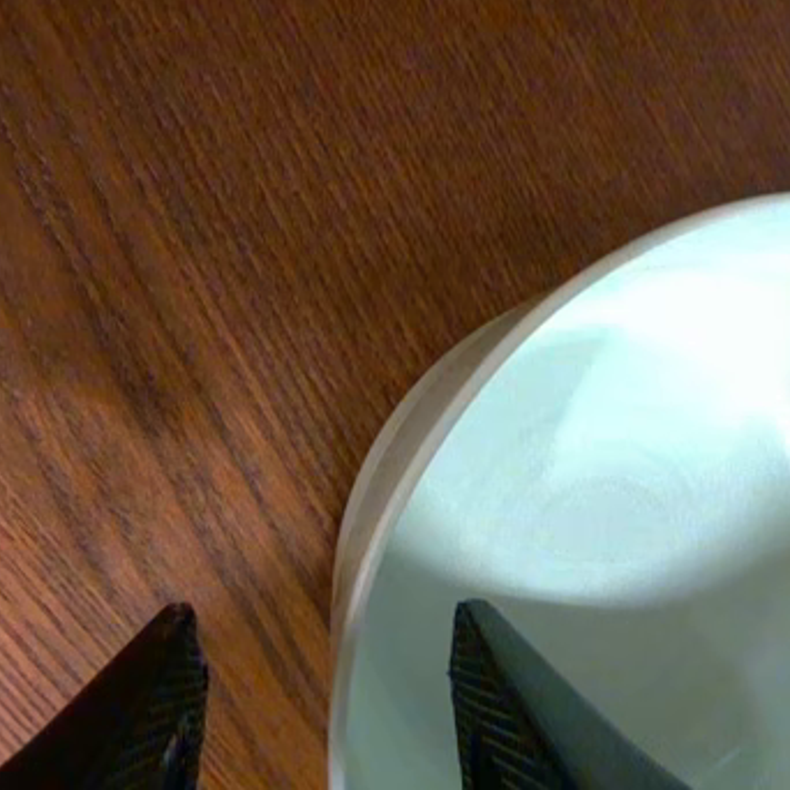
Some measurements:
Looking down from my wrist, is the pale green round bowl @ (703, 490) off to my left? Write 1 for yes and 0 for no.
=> 0
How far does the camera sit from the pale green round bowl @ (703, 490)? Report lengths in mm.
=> Depth: 142 mm.
